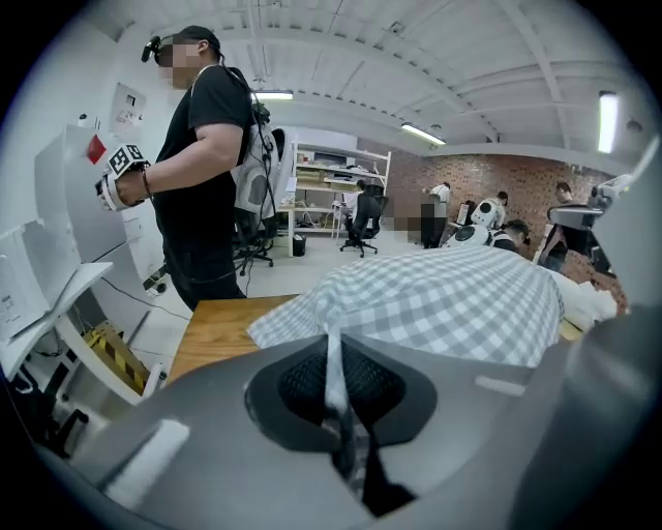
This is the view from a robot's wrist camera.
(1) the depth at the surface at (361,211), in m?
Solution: about 2.097m
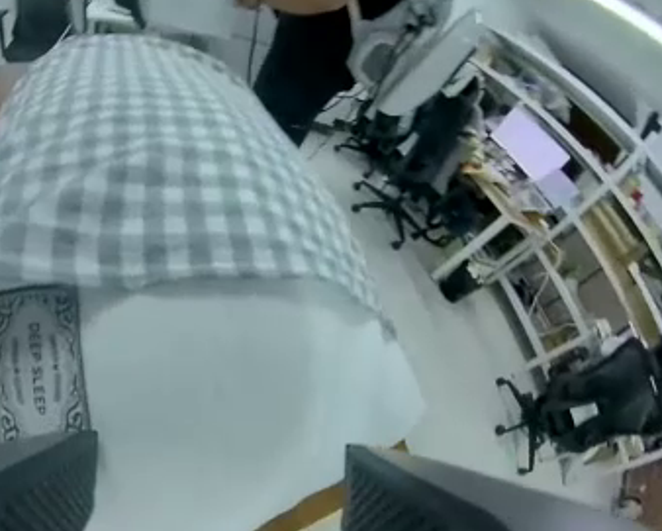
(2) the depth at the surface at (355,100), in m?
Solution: about 2.498m
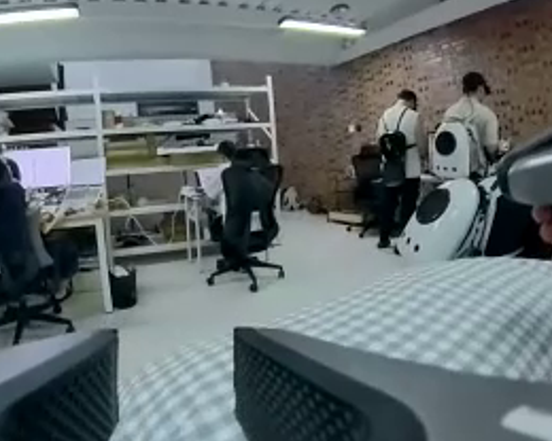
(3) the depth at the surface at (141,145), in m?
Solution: about 2.694m
